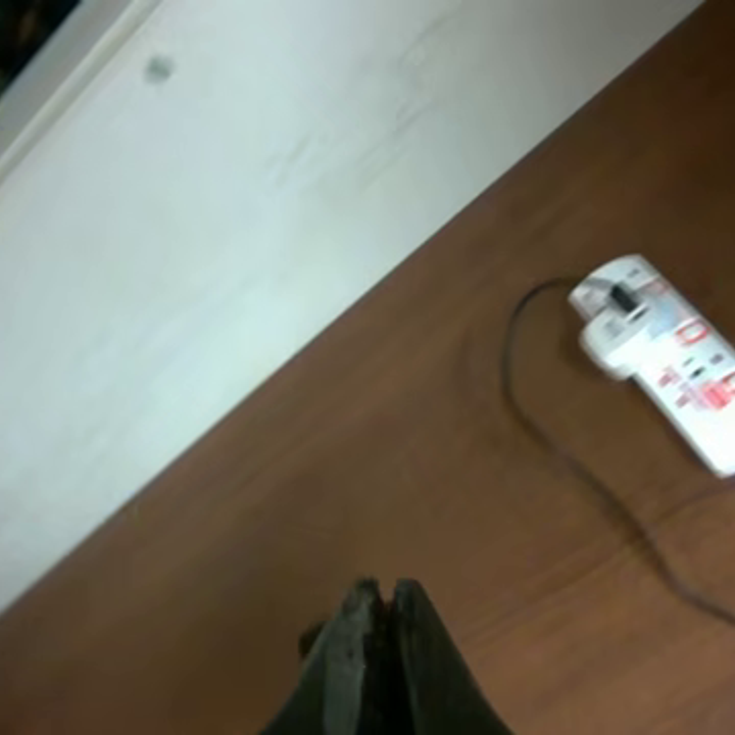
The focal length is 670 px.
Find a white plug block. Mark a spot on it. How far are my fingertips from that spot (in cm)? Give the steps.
Where the fingertips would meet: pixel (388, 609), depth ≈ 9.5 cm
White plug block: pixel (656, 344), depth ≈ 51.2 cm
Ahead = object depth - fingertip depth = 51.2 - 9.5 = 41.7 cm
Right of the fingertips ≈ 20.6 cm
Down from the fingertips ≈ -5.2 cm
Distance = √(ahead² + right² + down²) = √(41.7² + 20.6² + (-5.2)²) = 46.8 cm
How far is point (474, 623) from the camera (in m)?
0.547
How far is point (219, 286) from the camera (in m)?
0.706
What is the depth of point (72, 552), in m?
0.909
